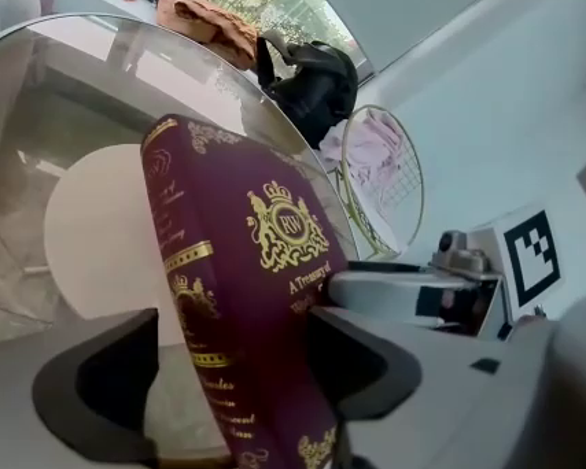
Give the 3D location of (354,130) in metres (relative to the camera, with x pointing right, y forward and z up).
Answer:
(0.221, 0.659, 0.341)

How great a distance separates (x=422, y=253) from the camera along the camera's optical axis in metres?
0.849

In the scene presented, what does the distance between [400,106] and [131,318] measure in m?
1.014

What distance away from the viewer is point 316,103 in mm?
623

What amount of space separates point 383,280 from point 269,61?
2.776 ft

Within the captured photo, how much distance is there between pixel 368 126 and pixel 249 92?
448mm

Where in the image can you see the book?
(258,273)

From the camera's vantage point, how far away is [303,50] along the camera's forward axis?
54.3 cm

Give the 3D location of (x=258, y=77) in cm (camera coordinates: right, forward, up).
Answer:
(-10.3, 65.3, 59.8)

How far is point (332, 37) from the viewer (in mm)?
756

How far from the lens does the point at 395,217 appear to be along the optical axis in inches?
36.02

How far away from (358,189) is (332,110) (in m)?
0.294

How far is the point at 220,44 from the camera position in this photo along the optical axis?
439 millimetres

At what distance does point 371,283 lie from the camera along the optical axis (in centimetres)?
12.9

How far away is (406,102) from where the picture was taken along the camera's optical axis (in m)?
0.730
